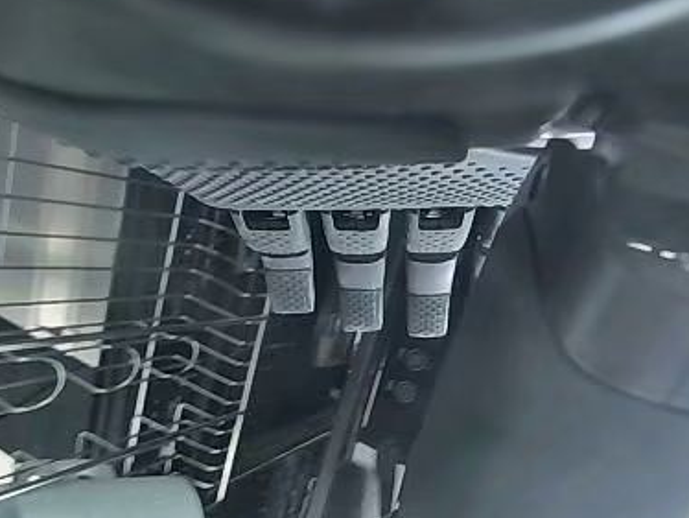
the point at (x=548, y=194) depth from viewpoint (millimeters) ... 65
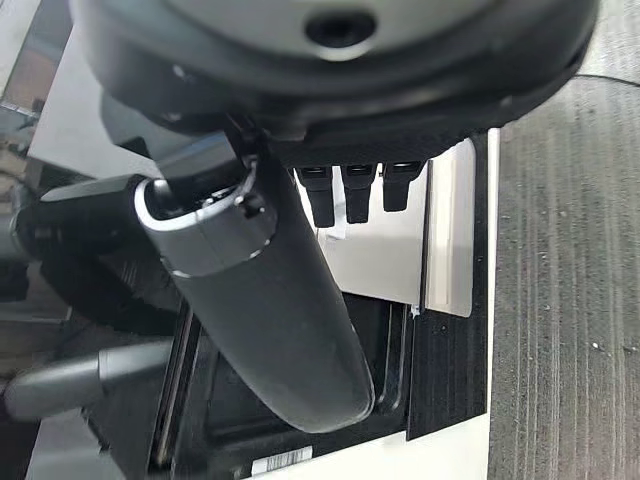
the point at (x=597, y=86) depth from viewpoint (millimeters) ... 592
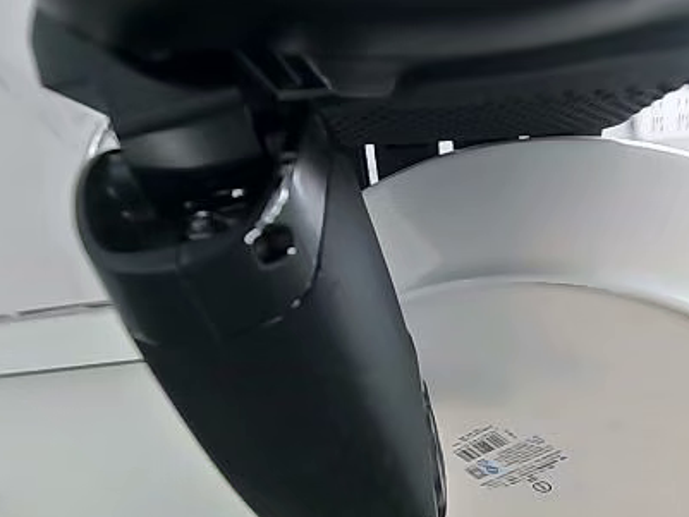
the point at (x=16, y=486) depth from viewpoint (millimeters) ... 485
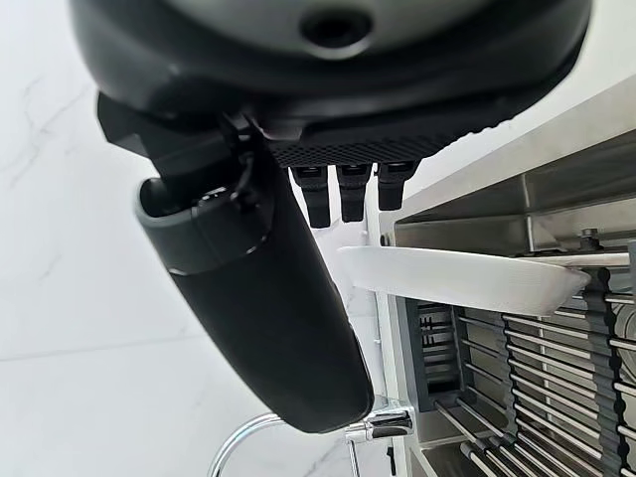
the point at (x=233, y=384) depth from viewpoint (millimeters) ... 526
